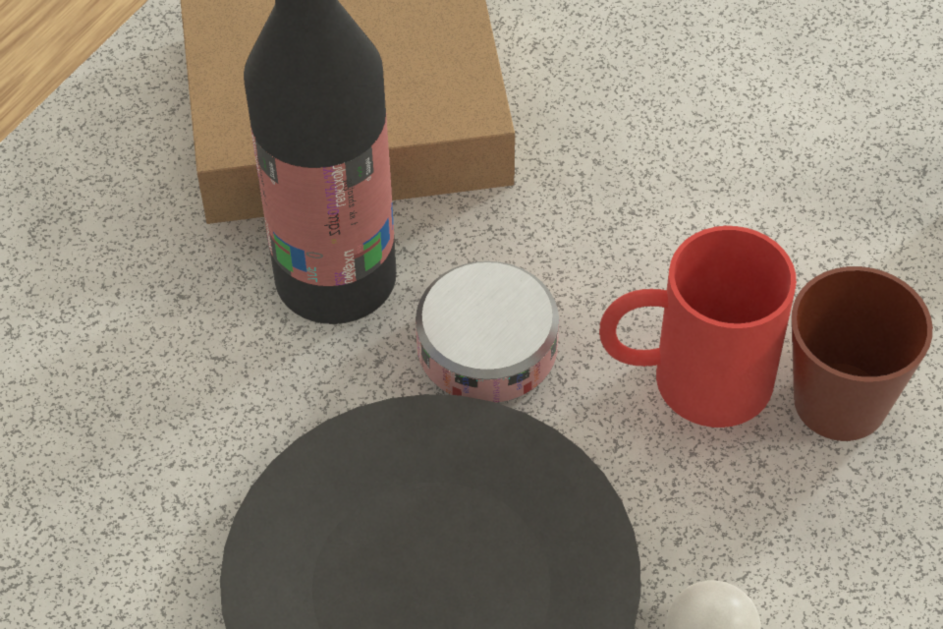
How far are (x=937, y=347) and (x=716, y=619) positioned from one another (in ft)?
0.854

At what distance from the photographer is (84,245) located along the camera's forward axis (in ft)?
4.031

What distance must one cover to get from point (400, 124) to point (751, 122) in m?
0.238

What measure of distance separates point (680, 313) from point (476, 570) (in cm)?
18.3

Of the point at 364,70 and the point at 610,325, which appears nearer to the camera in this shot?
the point at 364,70

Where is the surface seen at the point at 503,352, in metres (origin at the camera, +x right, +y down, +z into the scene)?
(0.019, 0.022, 1.138)

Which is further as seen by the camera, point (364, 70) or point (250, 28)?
point (250, 28)

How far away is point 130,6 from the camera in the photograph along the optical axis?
7.654ft

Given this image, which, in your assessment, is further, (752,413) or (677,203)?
(677,203)

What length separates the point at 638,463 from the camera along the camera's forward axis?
1.135m

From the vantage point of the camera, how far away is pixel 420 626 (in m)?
1.071

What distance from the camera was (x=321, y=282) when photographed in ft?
3.797

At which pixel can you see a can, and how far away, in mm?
(487, 331), 1146 mm

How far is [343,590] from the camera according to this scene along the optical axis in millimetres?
1085

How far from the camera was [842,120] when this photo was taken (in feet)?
4.209

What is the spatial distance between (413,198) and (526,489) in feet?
0.753

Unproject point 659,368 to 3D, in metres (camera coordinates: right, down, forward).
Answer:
(0.111, 0.032, 1.150)

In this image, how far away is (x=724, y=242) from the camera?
1112 millimetres

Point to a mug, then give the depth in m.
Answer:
(702, 349), 1.088 m
